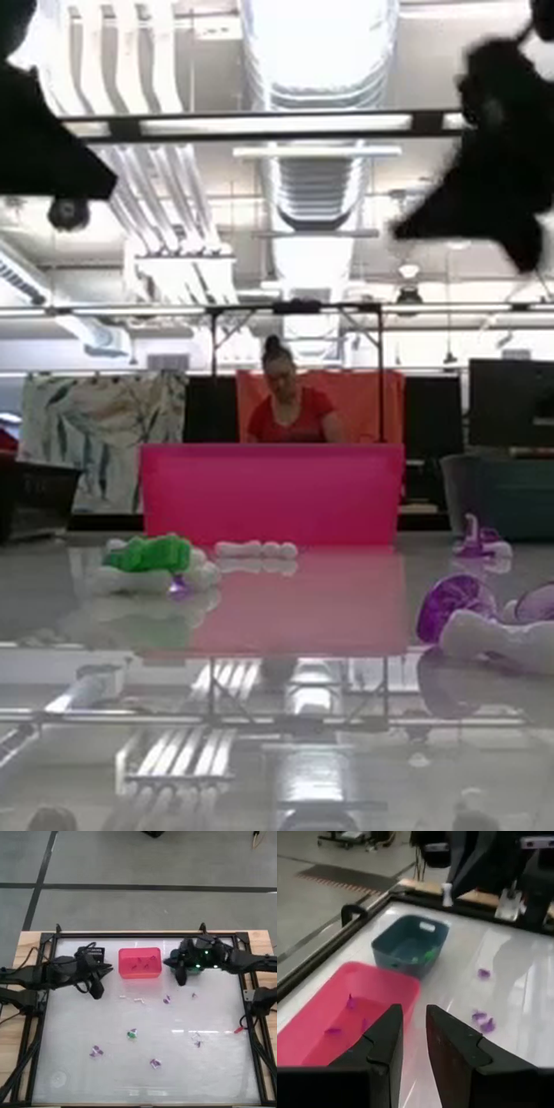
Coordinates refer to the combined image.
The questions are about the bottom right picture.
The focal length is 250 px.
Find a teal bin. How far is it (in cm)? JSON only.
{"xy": [410, 944], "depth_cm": 53.0}
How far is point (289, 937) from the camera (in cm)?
209.1
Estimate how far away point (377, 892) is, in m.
2.784
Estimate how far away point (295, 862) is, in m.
3.492
